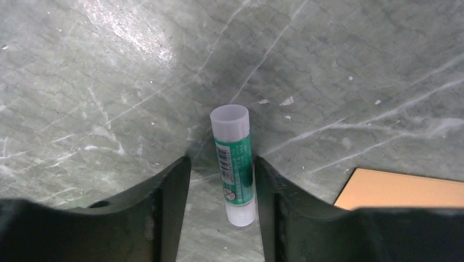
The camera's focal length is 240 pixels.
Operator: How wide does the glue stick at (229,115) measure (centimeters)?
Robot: 1.8 centimeters
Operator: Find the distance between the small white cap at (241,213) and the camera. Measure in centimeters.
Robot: 15.0 centimeters
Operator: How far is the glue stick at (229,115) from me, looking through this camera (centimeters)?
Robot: 11.9 centimeters
